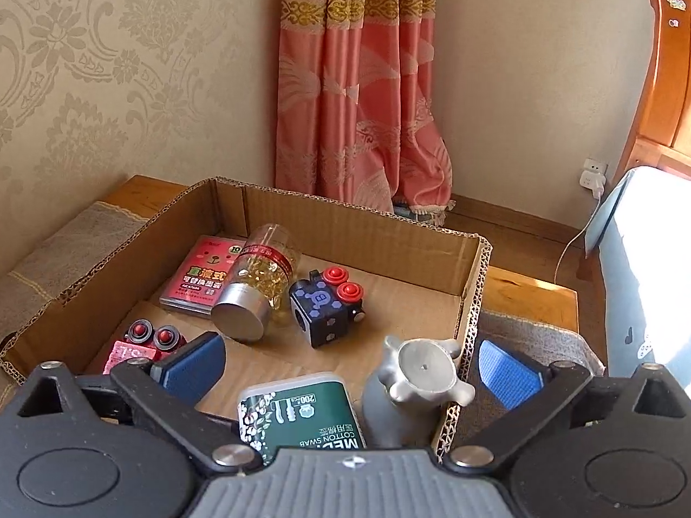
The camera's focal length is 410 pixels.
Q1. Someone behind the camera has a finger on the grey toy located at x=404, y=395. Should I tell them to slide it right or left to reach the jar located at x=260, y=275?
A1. Left

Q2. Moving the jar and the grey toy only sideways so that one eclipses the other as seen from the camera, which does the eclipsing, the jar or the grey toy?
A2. The grey toy

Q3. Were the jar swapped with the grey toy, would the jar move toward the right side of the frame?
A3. Yes

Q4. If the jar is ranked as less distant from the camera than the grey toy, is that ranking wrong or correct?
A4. Wrong

